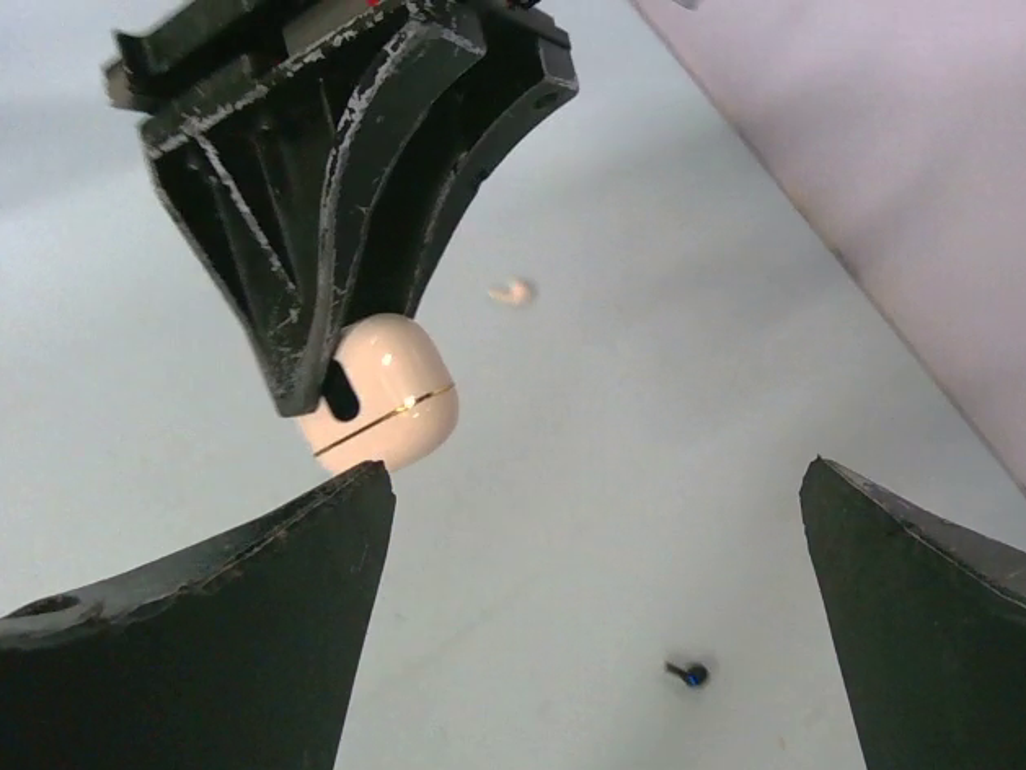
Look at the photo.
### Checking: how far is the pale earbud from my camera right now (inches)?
7.8 inches

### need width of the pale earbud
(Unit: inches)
1.9 inches

